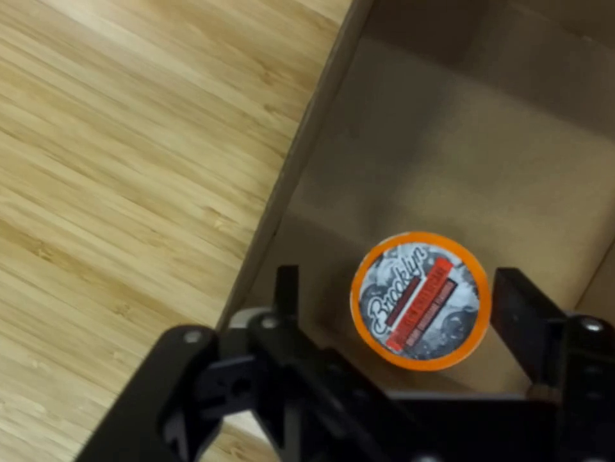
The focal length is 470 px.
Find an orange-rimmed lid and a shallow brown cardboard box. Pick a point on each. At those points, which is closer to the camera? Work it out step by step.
Orange-rimmed lid: at (420, 290), depth: about 16.7 cm
Shallow brown cardboard box: at (506, 133), depth: about 20.9 cm
Comparison: 16.7 < 20.9
Closer to the camera: orange-rimmed lid
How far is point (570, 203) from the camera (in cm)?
21.2
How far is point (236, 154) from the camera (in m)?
0.215
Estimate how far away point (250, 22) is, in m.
0.206
